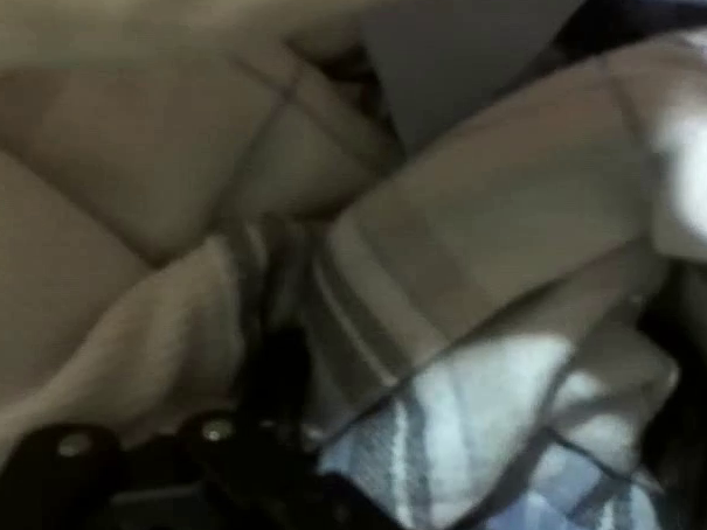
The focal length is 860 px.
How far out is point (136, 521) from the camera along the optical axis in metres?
0.106

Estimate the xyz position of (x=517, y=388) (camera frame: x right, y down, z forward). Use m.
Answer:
(0.024, 0.019, 0.130)

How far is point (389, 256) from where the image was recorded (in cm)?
13.7

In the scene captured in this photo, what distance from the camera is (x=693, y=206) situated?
12.9 centimetres

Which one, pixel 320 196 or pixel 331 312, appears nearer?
pixel 331 312

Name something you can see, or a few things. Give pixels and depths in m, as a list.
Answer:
- shirt [491, 238]: 0.134 m

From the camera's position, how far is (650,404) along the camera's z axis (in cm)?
13.4

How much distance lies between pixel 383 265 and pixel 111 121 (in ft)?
0.190

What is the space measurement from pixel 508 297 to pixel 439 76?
0.048m

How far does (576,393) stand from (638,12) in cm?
7.0

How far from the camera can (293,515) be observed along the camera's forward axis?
0.308 feet

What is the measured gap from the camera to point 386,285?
0.446 feet

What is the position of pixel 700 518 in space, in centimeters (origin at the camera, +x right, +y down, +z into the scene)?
(4.9, 3.6, 12.4)

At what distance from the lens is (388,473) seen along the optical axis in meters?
0.131

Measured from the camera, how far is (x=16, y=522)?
9.7 centimetres

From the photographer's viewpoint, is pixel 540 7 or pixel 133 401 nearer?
pixel 133 401
